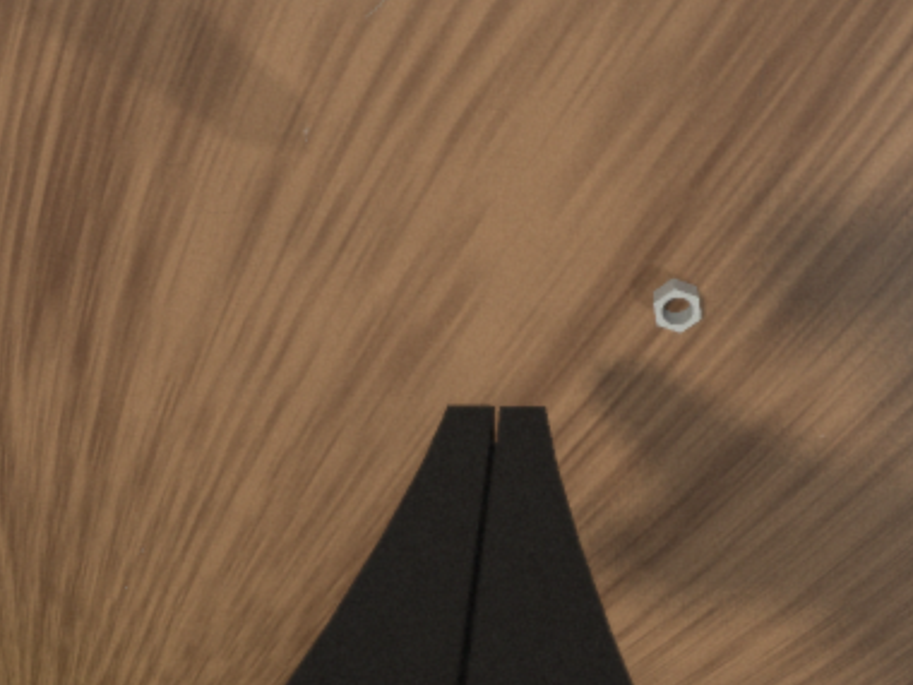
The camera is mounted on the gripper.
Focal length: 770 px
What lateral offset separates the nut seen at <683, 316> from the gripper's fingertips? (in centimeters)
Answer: right by 3.7
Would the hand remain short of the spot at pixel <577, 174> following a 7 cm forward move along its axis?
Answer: No
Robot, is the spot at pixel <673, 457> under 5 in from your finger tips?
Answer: Yes
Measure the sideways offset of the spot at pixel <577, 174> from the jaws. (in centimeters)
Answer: right by 1.4
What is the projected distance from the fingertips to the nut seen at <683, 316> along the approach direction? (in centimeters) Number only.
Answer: 5.1
